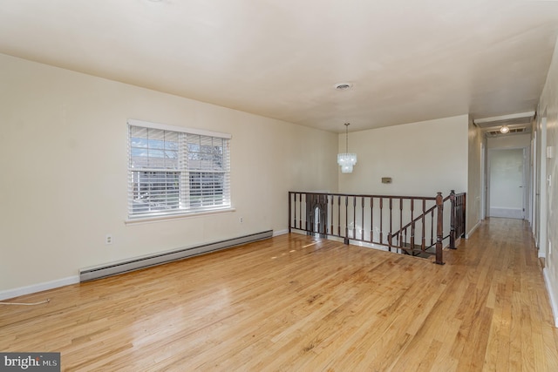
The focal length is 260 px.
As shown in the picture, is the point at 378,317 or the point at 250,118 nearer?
the point at 378,317

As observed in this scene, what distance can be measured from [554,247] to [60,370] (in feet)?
13.7

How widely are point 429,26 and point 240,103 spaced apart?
2.86 meters

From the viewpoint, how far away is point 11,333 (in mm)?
2109

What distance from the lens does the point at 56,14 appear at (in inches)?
79.2

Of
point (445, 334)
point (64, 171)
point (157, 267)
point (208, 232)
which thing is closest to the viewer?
point (445, 334)

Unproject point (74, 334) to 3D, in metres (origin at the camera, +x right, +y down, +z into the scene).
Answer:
(-1.63, 1.18, 2.09)

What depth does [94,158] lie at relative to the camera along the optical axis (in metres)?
3.24

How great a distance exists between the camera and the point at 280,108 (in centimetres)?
465

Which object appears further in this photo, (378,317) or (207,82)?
(207,82)

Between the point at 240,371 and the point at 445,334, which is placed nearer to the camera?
the point at 240,371

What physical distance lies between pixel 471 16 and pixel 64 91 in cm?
406

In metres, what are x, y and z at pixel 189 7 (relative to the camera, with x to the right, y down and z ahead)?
(-0.66, -1.31, 1.93)

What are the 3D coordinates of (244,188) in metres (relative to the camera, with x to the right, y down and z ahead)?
(-0.64, 0.05, 4.91)

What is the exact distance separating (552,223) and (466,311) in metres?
1.30

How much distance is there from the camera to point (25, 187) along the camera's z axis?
279 centimetres

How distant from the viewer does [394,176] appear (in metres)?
6.18

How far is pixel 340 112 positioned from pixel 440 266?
3.02m

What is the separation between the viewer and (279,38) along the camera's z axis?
2348 millimetres

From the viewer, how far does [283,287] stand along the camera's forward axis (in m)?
2.94

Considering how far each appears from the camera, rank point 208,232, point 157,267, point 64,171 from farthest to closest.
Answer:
point 208,232 → point 157,267 → point 64,171

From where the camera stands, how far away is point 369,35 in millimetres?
2287

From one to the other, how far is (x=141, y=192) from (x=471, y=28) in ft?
13.3
